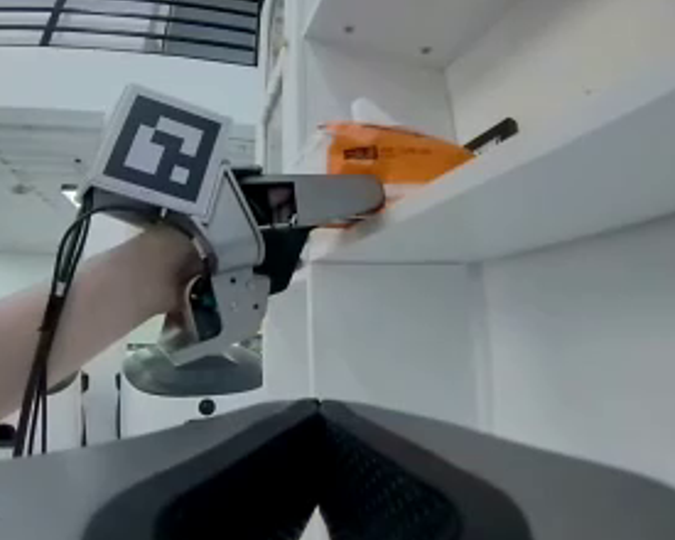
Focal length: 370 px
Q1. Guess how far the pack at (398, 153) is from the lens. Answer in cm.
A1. Looking through the camera, the pack at (398, 153) is about 26.0 centimetres away.

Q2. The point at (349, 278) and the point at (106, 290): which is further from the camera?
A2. For the point at (349, 278) versus the point at (106, 290), the deeper object is the point at (349, 278).

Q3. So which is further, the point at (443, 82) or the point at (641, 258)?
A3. Between the point at (443, 82) and the point at (641, 258), the object deeper in the scene is the point at (443, 82).

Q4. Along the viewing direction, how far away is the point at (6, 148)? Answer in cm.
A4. The point at (6, 148) sits 215.6 centimetres from the camera.

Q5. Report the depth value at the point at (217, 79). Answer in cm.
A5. Seen from the camera, the point at (217, 79) lies at a depth of 188.6 centimetres.

